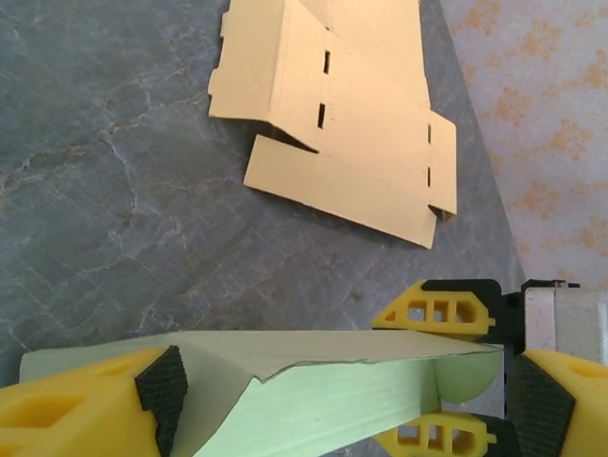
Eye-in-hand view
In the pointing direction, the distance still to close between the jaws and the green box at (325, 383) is 3.4 centimeters.
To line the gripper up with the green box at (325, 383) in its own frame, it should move 0.7 centimeters left and 4.3 centimeters down.
